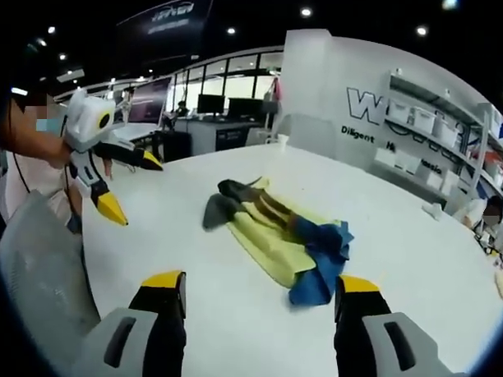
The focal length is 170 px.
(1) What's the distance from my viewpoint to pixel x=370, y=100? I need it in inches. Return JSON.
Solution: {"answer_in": 72.5}
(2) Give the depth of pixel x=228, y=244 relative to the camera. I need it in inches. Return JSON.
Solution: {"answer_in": 11.9}
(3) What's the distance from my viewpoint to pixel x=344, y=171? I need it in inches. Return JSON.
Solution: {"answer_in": 31.5}
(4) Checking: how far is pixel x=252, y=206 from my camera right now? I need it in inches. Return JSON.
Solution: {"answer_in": 15.0}
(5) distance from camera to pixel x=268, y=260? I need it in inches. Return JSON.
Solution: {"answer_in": 10.6}
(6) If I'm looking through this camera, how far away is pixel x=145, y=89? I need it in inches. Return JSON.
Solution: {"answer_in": 25.2}
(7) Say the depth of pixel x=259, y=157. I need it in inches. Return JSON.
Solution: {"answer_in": 31.8}
